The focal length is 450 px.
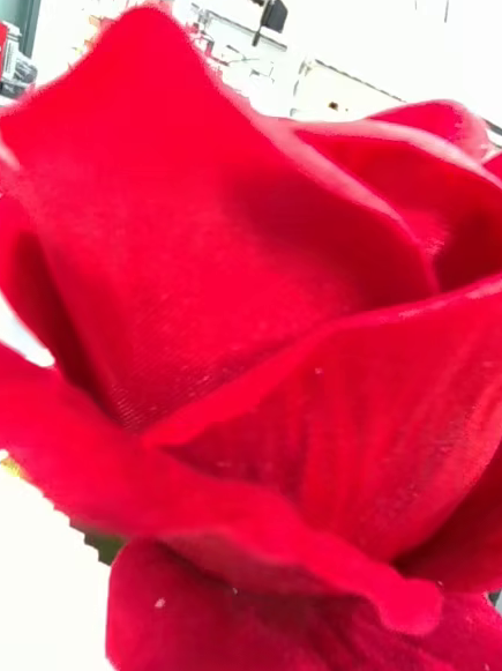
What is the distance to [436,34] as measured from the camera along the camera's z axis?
15.328 feet

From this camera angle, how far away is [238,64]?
16.927 feet

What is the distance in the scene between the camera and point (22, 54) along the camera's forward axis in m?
5.996

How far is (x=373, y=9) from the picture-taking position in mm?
4755

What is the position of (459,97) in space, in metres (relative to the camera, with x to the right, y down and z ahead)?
(2.186, -2.493, 4.732)

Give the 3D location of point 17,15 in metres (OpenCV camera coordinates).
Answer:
(-2.857, -3.927, 5.644)

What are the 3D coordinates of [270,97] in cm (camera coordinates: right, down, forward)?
(22.1, -267.2, 512.3)

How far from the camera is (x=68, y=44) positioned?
5820 millimetres

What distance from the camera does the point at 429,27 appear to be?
4674 millimetres

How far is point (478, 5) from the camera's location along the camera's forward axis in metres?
4.342

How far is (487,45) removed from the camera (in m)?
4.579

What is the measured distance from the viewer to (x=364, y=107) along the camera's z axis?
196.46 inches
